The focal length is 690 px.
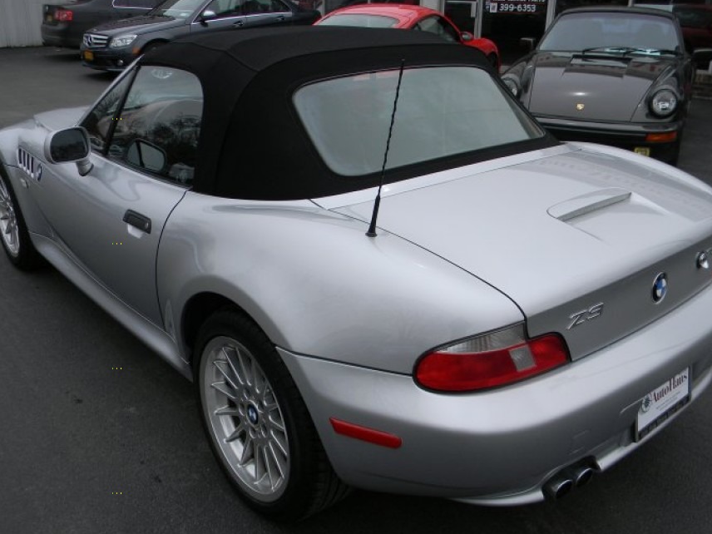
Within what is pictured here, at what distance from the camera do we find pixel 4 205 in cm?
443

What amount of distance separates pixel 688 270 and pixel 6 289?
149 inches

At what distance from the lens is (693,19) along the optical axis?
11476 mm

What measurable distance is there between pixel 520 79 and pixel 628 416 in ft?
17.2

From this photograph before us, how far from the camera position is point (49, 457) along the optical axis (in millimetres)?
2698

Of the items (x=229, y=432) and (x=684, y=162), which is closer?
(x=229, y=432)

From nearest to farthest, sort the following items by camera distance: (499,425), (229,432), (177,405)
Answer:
1. (499,425)
2. (229,432)
3. (177,405)

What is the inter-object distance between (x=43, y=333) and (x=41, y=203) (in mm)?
695

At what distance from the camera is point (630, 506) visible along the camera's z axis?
2426 mm

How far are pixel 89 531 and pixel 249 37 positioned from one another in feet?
6.31

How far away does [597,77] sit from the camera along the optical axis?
20.5 ft

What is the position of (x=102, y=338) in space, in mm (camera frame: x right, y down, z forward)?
(-1327, 373, 3629)

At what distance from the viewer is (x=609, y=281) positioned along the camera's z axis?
6.39 feet

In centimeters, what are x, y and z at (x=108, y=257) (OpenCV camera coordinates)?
(-108, -4, 304)

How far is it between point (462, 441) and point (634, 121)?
499 cm

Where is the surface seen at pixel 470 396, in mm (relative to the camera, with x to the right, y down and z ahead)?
(301, 341, 1799)

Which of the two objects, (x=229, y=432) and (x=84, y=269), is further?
(x=84, y=269)

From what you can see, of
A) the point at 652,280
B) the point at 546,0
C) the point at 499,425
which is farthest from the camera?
the point at 546,0

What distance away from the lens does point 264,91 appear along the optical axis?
8.01 feet

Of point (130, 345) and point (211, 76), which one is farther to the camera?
point (130, 345)

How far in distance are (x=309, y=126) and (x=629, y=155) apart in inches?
63.9

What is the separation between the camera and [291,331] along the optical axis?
1.97 meters

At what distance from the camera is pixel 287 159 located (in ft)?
7.68
